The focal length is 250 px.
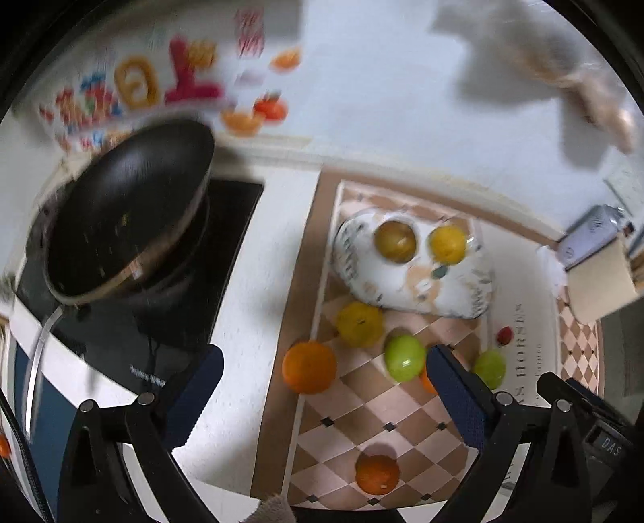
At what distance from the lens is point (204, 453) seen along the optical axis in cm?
23.3

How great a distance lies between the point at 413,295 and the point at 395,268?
4.8 centimetres

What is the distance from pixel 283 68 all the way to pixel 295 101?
6.5cm

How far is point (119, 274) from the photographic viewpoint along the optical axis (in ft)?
0.572

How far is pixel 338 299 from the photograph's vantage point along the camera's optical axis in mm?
339

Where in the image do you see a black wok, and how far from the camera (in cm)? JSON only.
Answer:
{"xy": [129, 209], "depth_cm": 29.9}

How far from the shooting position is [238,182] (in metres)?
0.408

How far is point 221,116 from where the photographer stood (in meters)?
0.356

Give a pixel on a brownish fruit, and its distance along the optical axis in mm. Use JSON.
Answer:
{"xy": [396, 241], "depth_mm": 320}

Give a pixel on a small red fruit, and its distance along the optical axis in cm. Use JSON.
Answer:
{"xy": [504, 336], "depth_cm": 31.5}

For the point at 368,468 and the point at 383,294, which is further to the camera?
the point at 383,294

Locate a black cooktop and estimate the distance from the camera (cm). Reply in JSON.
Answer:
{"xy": [226, 225], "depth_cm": 36.8}

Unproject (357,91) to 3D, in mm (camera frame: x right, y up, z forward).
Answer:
(49, 273, 296)

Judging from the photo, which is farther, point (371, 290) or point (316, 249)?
point (316, 249)

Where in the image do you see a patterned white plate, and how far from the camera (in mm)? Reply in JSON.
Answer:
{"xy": [462, 290], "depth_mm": 354}

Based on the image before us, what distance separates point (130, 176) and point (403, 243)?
0.452 meters

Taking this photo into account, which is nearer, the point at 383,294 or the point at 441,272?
the point at 383,294

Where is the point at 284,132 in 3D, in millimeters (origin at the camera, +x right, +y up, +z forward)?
(-72, 251, 388)

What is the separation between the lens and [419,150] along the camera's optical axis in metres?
0.377

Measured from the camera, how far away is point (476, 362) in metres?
0.293

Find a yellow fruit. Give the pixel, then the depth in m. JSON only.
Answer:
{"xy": [360, 324], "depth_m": 0.272}

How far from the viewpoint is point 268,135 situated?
39.7 cm

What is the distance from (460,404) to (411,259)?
0.284 m
